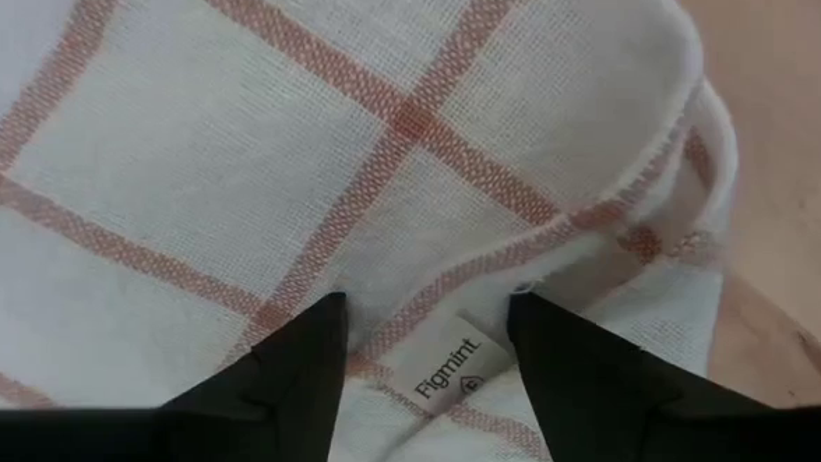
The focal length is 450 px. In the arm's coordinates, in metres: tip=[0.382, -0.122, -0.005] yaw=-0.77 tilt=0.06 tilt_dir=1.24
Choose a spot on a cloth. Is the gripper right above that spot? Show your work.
Cloth: pixel (240, 150)
Where the gripper would land: (435, 314)
Error right in the image ≈ -0.044 m
Error up in the image ≈ 0.040 m
Image right, in the arm's axes = (cos(yaw), sin(yaw)) = (cos(-0.77), sin(-0.77)) = (0.718, -0.696)
Image up, in the arm's axes = (-sin(yaw), cos(yaw)) = (0.696, 0.718)
Move = error right · image right + error up · image up = -0.044 · (0.718, -0.696) + 0.040 · (0.696, 0.718) = (-0.004, 0.059) m
Target = tip + move = (0.382, -0.122) + (-0.004, 0.059) = (0.378, -0.063) m
Length of the move = √((-0.004)² + 0.059²) = 0.059 m
Lined up (within 0.02 m)? 0.059 ≥ 0.02, so no
